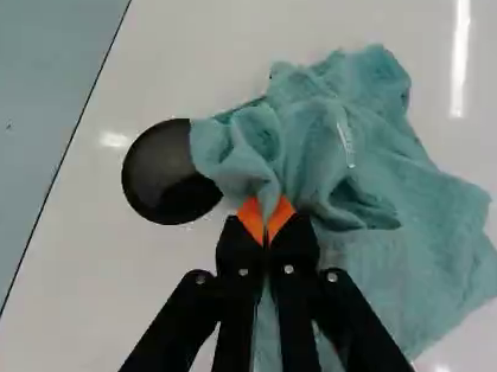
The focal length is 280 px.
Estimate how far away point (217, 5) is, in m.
0.282
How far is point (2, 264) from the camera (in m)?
0.923
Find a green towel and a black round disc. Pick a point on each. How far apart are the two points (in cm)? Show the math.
Green towel: pixel (330, 142), depth ≈ 17.6 cm
Black round disc: pixel (166, 190), depth ≈ 22.7 cm
Gap in the image plane ≈ 12.5 cm
Depth gap = 22.7 - 17.6 = 5.1 cm
Total distance = √(gap in the image plane² + depth gap²) = √(12.5² + 5.1²) = 13.5 cm
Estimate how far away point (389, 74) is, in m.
0.232
